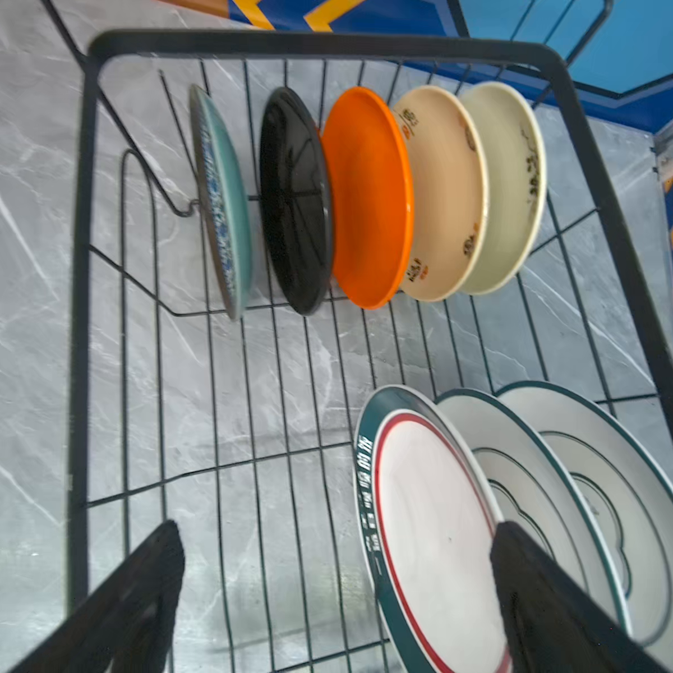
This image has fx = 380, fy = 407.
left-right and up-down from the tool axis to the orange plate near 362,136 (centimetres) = right: 1.7, up: 7.9
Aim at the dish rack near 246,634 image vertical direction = down
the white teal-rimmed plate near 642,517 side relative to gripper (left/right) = right
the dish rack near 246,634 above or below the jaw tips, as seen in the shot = below
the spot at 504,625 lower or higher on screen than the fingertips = lower
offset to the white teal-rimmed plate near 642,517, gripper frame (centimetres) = right: 16.2, down: 8.8, forward: 7.4
